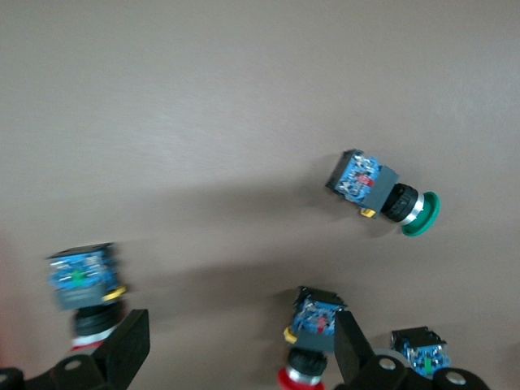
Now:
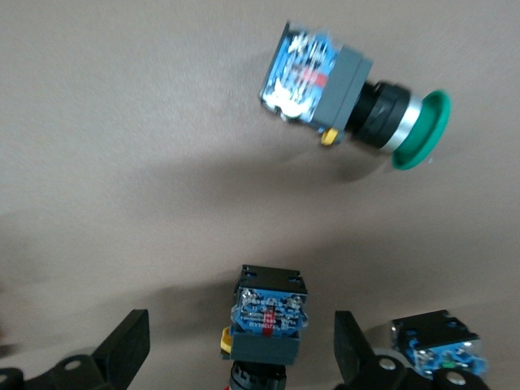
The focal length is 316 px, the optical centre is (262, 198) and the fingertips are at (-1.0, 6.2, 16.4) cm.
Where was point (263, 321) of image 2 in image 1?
[318, 323]
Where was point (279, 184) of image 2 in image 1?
[329, 235]
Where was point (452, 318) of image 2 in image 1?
[430, 331]
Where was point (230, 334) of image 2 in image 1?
[294, 330]
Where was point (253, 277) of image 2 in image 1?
[310, 294]
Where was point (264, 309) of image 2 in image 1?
[319, 315]
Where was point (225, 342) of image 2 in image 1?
[289, 335]
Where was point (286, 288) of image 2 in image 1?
[335, 302]
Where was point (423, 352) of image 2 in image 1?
[412, 351]
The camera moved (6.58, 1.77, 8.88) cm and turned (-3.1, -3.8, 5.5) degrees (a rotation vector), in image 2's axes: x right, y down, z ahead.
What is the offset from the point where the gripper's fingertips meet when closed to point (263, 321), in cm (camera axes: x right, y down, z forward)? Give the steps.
Same point in image 1: (318, 323)
Lens distortion: small
Corrected for the turn = (318, 323) rotated by (3.1, 3.8, -5.5) degrees = (350, 299)
Disparity in x = 350 - 263 = 87 px
Pixels from centre = 350 - 262 = 88 px
Depth = (focal length * move right - pixels from centre * move ahead) / disparity = (316 * 6.58 - 88 * 8.88) / 87 = (2079.28 - 781.44) / 87 = 1297.84 / 87 = 14.9 cm
Right of the camera = (x - centre x) * depth / focal length = (263 - 262) * 14.9 / 316 = 0.0 cm
Down from the camera = (y - centre y) * depth / focal length = (321 - 198) * 14.9 / 316 = 5.8 cm
From the fingertips = (right, down, depth) - fingertips = (0.0, 5.8, 14.9) - (-1.0, 6.2, 16.4) = (1.0, -0.4, -1.5) cm
Is that point where the fingertips would close? yes
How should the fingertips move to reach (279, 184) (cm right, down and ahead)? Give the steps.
Same point in image 1: (329, 235)
Lens distortion: small
Corrected for the turn = (329, 235) rotated by (3.1, 3.8, -5.5) degrees = (353, 211)
Disparity in x = 353 - 279 = 74 px
Pixels from centre = 353 - 262 = 91 px
Depth = (focal length * move right - pixels from centre * move ahead) / disparity = (316 * 6.58 - 91 * 8.88) / 74 = (2079.28 - 808.08) / 74 = 1271.2 / 74 = 17.2 cm
Right of the camera = (x - centre x) * depth / focal length = (279 - 262) * 17.2 / 316 = 0.9 cm
Down from the camera = (y - centre y) * depth / focal length = (184 - 198) * 17.2 / 316 = -0.8 cm
From the fingertips = (right, down, depth) - fingertips = (0.9, -0.8, 17.2) - (-1.0, 6.2, 16.4) = (1.9, -7.0, 0.8) cm
Is that point where the fingertips would close? no
